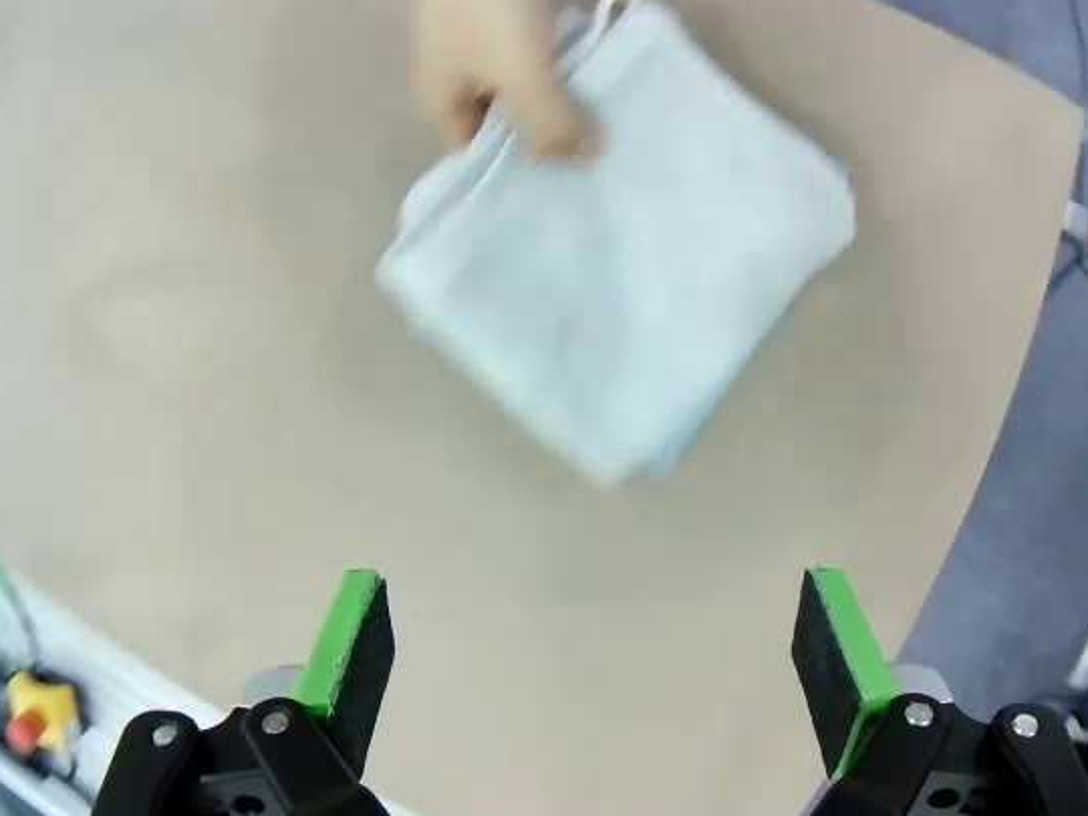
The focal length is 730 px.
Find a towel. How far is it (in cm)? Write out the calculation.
Pixel: (601, 295)
Edges: (485, 119), (749, 353)
Apparent span = √((749 - 485)² + (353 - 119)²) = 353 px
Real span ≈ 17.5 cm
Depth = focal length × real span / apparent span = 730 × 17.5 / 353 = 36.2 cm
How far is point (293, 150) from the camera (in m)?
0.416
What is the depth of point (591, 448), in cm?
37.4
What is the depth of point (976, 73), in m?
0.362
